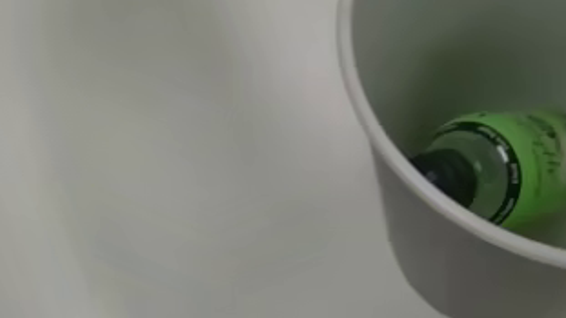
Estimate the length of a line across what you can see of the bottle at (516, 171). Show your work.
Actual size ~ 5.8 cm
Edge pixels: (515, 112), (517, 223)
Size in pixels = sqrt((517 - 515)**2 + (223 - 112)**2) = 111 px
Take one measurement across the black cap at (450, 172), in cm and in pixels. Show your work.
Actual size ~ 2.9 cm
Edge pixels: (429, 151), (474, 196)
Size in pixels = sqrt((474 - 429)**2 + (196 - 151)**2) = 64 px
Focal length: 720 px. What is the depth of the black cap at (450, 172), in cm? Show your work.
Depth = focal length * actual size / size in pixels = 720 * 2.9 / 64 = 32.6 cm
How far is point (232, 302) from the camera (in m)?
0.49
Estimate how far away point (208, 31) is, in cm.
58.3
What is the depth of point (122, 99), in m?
0.57
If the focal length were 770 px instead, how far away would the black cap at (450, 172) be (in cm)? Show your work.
Depth = focal length * actual size / size in pixels = 770 * 2.9 / 64 = 34.9 cm
